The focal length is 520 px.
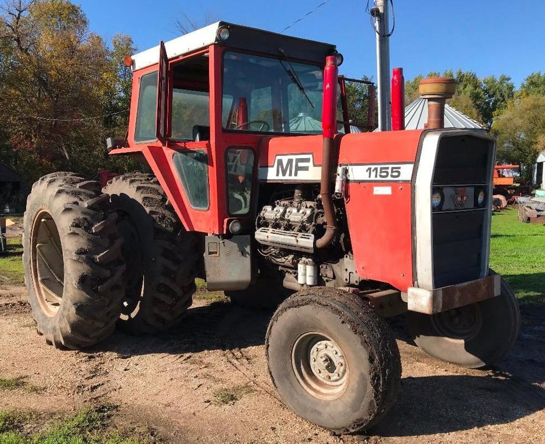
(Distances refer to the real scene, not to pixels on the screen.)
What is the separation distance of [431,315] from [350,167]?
163 cm

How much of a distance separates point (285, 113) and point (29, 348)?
10.6 feet

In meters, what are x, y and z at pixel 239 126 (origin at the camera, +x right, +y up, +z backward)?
(-0.28, 0.81, -4.38)

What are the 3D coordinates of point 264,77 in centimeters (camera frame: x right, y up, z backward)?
(-7, 126, -452)

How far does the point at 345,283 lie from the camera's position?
3943mm

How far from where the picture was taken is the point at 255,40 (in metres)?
4.36

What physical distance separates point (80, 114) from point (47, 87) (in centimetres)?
184

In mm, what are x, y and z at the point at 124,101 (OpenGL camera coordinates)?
(-7770, 6323, -27250)

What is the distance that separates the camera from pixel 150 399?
379 centimetres

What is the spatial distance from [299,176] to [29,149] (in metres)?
22.5

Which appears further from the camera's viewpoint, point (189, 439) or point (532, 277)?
point (532, 277)

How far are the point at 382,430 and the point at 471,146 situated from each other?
1.95m

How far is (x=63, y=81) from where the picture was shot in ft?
78.9

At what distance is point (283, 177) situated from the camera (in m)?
4.13

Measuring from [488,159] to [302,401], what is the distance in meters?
2.12

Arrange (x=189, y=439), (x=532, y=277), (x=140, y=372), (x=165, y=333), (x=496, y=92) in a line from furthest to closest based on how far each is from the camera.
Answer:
(x=496, y=92), (x=532, y=277), (x=165, y=333), (x=140, y=372), (x=189, y=439)

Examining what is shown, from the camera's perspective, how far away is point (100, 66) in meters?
27.3

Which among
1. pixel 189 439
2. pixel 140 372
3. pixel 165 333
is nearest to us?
pixel 189 439

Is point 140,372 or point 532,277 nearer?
point 140,372

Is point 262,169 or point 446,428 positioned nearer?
point 446,428

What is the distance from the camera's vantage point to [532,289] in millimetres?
6848

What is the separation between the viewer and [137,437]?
325 centimetres

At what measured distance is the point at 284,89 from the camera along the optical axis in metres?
4.64
